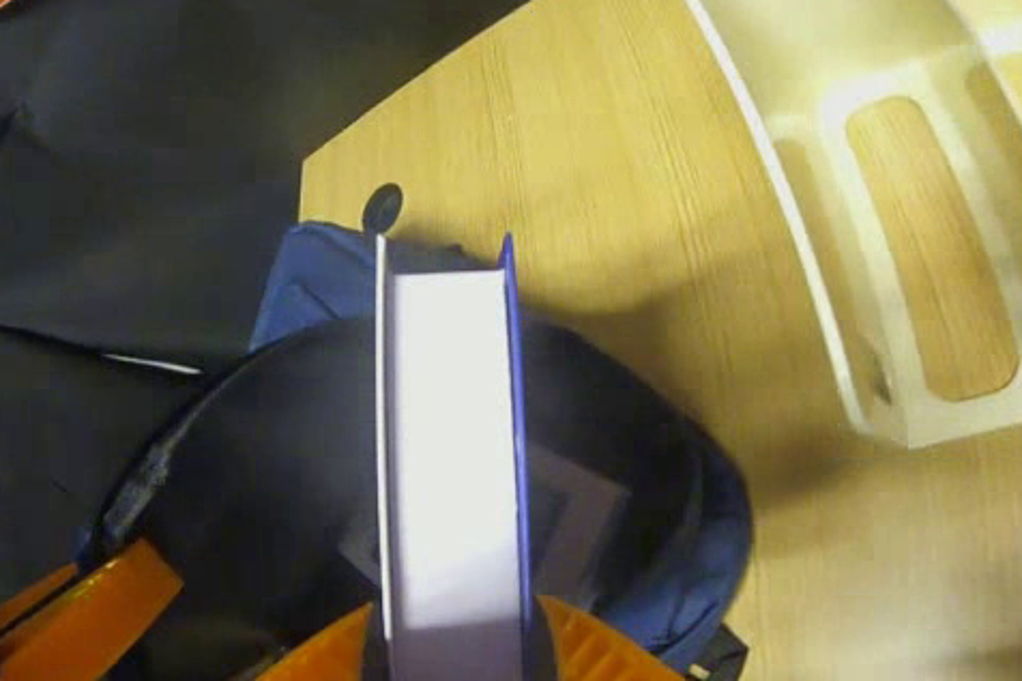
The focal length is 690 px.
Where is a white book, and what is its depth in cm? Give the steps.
Position in the image: (451, 364)
Edges: (380, 549), (524, 546)
Apparent span = √((524 - 380)² + (549 - 546)²) = 144 px
True span ≈ 3.2 cm
Distance = focal length × true span / apparent span = 690 × 3.2 / 144 = 15.3 cm
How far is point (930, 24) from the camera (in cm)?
25.0
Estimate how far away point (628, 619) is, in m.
0.316
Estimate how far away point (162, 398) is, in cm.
92.4
